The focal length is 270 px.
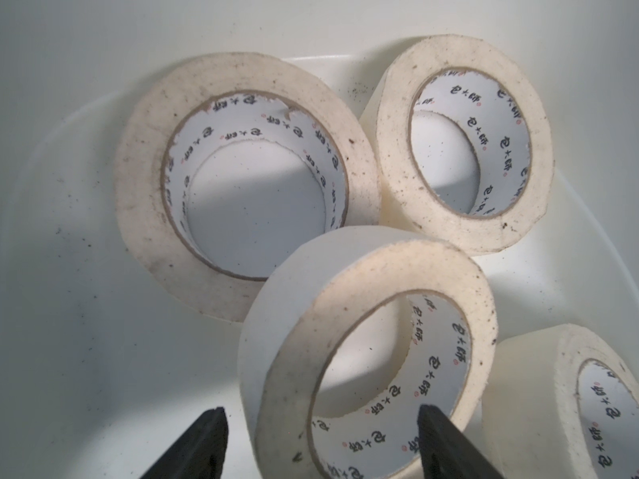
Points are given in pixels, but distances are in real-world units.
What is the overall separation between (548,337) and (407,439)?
9.3 cm

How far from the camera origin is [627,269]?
150 mm

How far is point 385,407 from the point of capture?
141 mm

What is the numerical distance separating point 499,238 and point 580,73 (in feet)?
0.309

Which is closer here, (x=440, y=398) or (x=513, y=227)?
(x=440, y=398)

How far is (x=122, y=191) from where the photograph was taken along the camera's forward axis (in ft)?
0.350

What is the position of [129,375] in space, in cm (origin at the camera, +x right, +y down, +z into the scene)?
(-9.0, 6.1, 12.7)

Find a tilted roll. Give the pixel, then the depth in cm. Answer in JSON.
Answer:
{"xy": [359, 290], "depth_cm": 8.4}

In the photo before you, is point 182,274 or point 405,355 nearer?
point 182,274

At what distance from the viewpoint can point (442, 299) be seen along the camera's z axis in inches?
4.21

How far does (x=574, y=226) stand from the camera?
0.549ft

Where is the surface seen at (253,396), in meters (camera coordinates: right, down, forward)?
(-0.020, 0.045, 0.081)

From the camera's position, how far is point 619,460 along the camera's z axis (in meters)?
0.148

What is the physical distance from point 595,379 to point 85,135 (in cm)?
30.3

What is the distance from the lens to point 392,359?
0.516 feet

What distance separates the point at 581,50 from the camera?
141 millimetres

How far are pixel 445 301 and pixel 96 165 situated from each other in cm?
17.2
